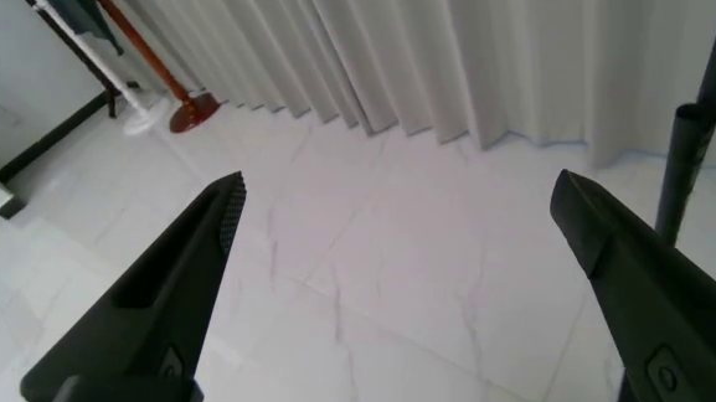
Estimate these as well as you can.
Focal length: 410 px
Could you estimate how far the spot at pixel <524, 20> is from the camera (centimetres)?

108.2cm

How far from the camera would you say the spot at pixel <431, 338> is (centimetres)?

112.2cm

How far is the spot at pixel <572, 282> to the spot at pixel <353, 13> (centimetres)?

108.5cm

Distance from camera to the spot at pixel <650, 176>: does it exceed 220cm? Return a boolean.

false

